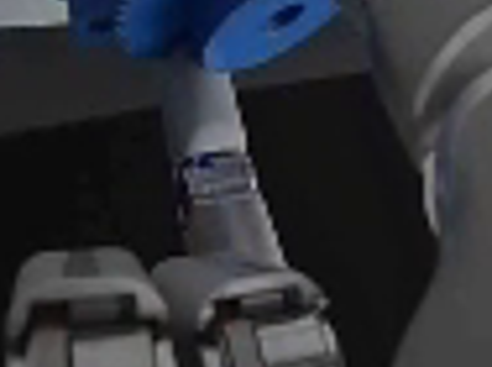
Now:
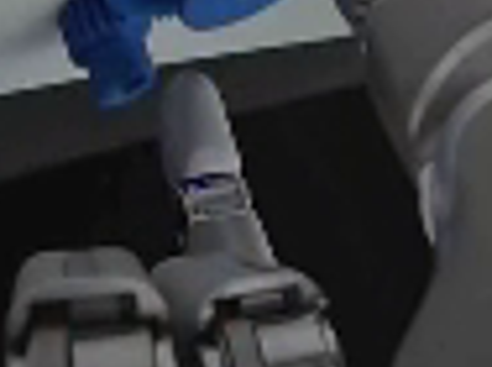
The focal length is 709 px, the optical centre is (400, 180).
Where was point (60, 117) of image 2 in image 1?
[49, 70]
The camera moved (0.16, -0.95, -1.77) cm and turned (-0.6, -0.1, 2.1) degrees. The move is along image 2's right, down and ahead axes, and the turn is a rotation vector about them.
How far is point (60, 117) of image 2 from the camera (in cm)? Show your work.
Same point in image 1: (49, 70)
Lens distortion: too large to triangulate
Estimated depth ≈ 23.3 cm
